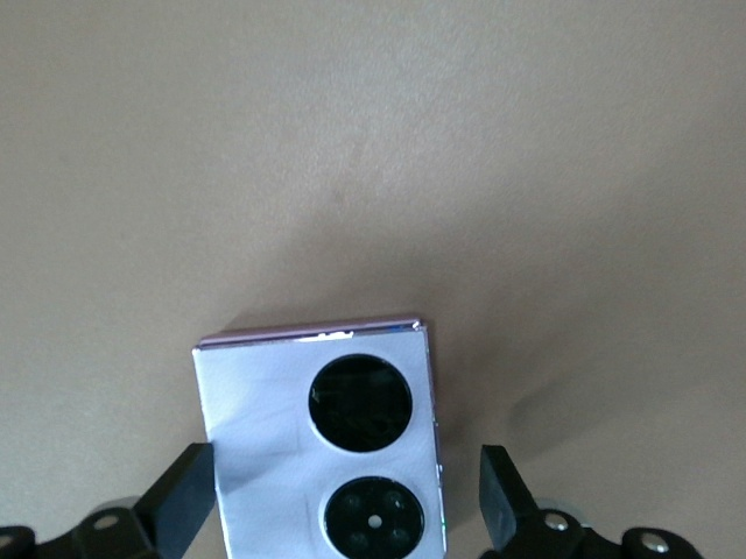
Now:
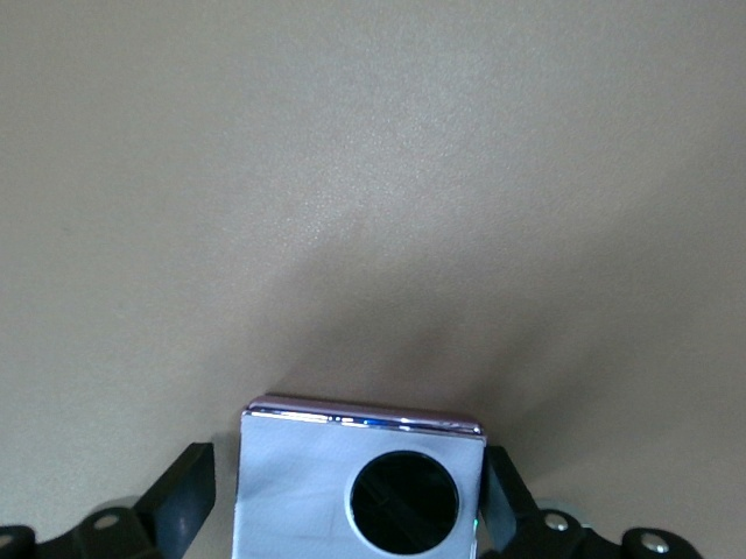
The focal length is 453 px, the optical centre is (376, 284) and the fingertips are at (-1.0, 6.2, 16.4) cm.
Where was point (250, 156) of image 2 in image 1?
[246, 80]
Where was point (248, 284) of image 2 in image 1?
[249, 212]
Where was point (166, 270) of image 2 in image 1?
[166, 199]
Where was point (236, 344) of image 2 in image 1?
[239, 275]
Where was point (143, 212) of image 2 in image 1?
[141, 140]
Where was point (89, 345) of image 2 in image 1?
[93, 275]
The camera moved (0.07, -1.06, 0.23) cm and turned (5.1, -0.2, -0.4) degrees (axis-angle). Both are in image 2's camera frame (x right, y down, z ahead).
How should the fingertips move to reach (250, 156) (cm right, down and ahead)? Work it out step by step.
In image 1: (246, 80)
Lens distortion: small
Corrected for the turn = (246, 80) rotated by (-5.1, 0.2, 0.4) degrees = (253, 126)
Shift in y = 126 - 156 = -30 px
Pixels from centre = 126 - 284 = -158 px
Depth = (focal length * move down - pixels from centre * move ahead) / shift = (453 * (-1.06) - (-158) * 0.23) / (-30) = (-480.18 - (-36.34)) / (-30) = -443.84 / (-30) = 14.8 cm
Right of the camera = (x - centre x) * depth / focal length = (250 - 376) * 14.8 / 453 = -4.1 cm
Down from the camera = (y - centre y) * depth / focal length = (156 - 284) * 14.8 / 453 = -4.2 cm
Offset = (right, down, depth) - fingertips = (-4.1, -4.2, 14.8) - (-1.0, 6.2, 16.4) = (-3.1, -10.4, -1.6) cm
Between the fingers? no
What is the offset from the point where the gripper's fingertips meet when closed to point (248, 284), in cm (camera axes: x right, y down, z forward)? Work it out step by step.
In image 1: (249, 212)
Lens distortion: small
Corrected for the turn = (249, 212) rotated by (-5.1, 0.2, 0.4) degrees = (252, 252)
Shift in y = 252 - 284 = -32 px
Pixels from centre = 252 - 284 = -32 px
Depth = (focal length * move down - pixels from centre * move ahead) / shift = (453 * (-1.06) - (-32) * 0.23) / (-32) = (-480.18 - (-7.36)) / (-32) = -472.82 / (-32) = 14.8 cm
Right of the camera = (x - centre x) * depth / focal length = (248 - 376) * 14.8 / 453 = -4.2 cm
Down from the camera = (y - centre y) * depth / focal length = (284 - 284) * 14.8 / 453 = 0.0 cm
Offset = (right, down, depth) - fingertips = (-4.2, 0.0, 14.8) - (-1.0, 6.2, 16.4) = (-3.2, -6.2, -1.6) cm
Between the fingers? no
